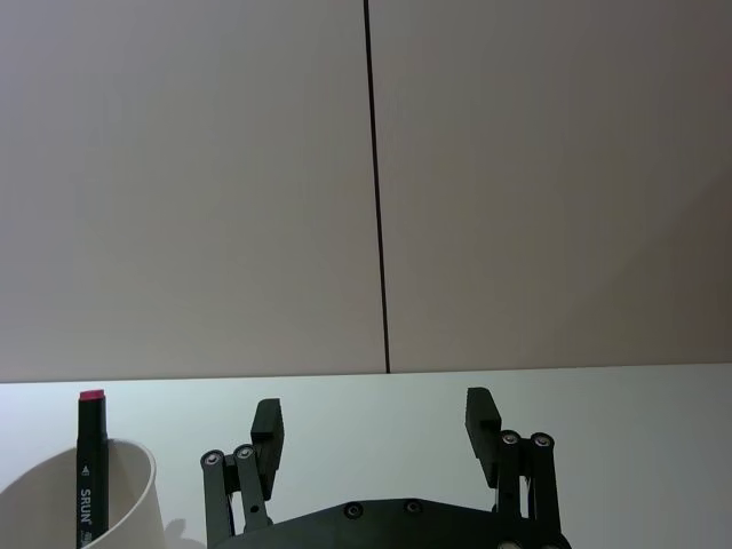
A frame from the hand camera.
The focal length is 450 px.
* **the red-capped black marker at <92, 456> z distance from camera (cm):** 27.4
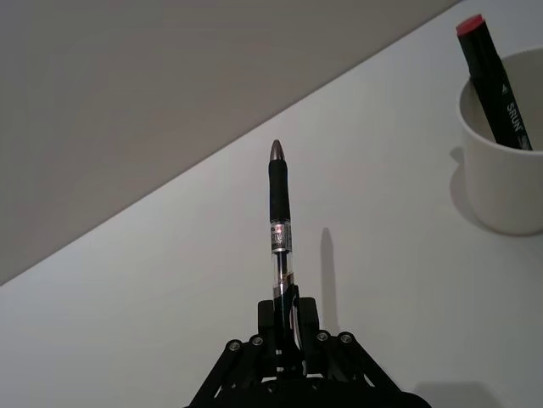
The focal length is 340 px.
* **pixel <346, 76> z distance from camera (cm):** 44.4
